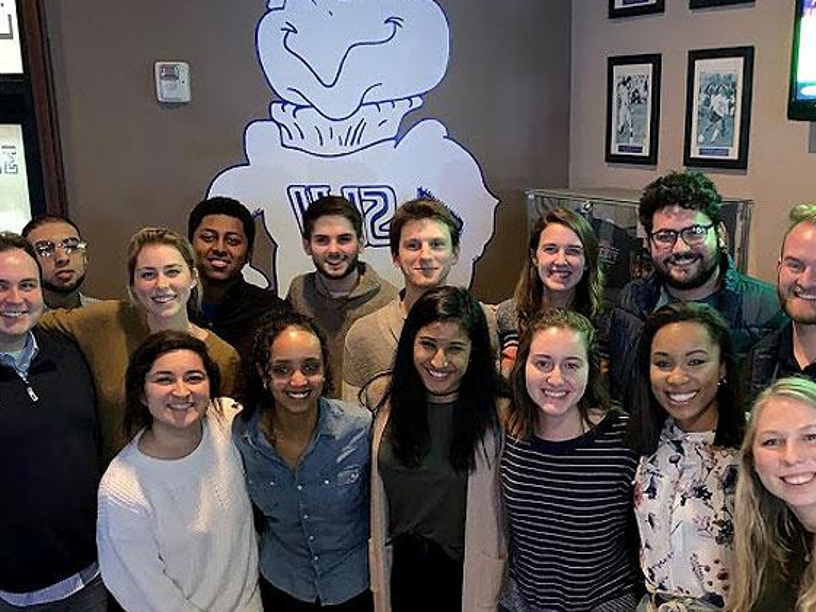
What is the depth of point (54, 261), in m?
2.590
